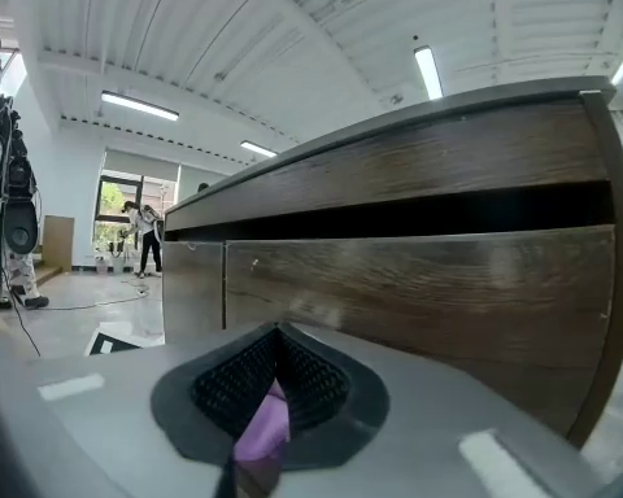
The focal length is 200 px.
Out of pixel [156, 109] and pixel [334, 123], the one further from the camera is pixel [334, 123].
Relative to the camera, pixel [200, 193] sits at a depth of 1.0 feet.
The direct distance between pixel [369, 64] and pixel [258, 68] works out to 4.6 feet.
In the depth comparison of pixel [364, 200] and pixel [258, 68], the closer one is pixel [364, 200].
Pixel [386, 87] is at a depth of 7.4 feet.
